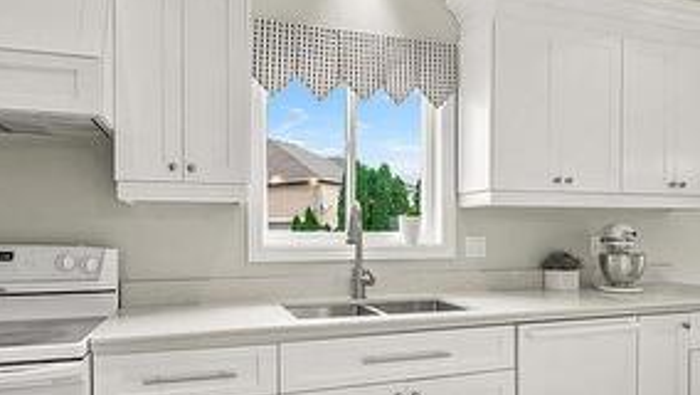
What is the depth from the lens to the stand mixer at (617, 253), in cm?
275.8
